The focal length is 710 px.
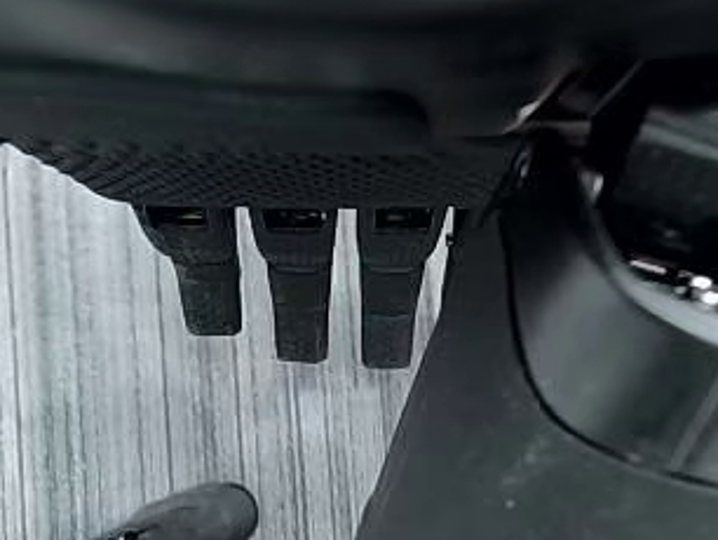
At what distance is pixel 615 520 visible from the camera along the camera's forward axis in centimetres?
5.5

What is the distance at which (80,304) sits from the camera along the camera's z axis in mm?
601

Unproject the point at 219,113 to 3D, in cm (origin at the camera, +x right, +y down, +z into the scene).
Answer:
(-1.1, -1.2, 5.9)

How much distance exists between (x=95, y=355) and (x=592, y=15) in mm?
602

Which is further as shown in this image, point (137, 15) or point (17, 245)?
point (17, 245)

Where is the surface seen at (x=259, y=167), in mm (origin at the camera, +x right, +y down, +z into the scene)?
(-13, -13, 91)

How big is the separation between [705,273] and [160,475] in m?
0.589

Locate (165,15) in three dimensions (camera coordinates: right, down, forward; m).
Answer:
(-0.013, -0.017, 0.050)

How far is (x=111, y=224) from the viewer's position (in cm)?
61.9

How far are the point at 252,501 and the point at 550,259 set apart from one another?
1.885ft

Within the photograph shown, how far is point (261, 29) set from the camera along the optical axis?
0.051 metres

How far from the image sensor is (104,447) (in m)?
0.584

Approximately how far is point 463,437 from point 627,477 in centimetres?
1.3

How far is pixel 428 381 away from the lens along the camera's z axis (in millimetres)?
65

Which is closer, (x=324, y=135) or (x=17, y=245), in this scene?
(x=324, y=135)

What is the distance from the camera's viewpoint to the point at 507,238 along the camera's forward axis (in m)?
0.059

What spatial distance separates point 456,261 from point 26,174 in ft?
2.035

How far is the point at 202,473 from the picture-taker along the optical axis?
1.961 feet

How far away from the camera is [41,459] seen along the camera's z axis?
1.877 ft

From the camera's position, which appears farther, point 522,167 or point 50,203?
point 50,203

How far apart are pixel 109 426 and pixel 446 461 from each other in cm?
58.1
